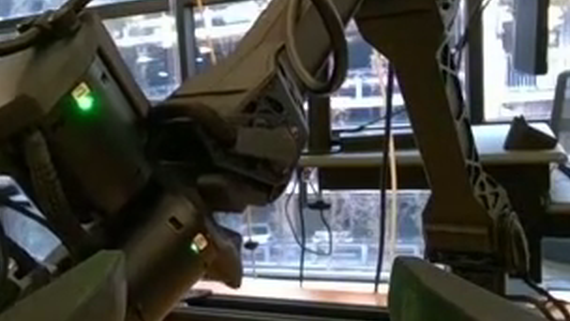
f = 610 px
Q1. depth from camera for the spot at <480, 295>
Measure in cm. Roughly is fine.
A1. roughly 9cm

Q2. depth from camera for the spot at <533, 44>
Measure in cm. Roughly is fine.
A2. roughly 101cm

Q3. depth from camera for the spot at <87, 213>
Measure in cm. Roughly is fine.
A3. roughly 24cm

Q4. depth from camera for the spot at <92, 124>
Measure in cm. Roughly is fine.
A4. roughly 23cm

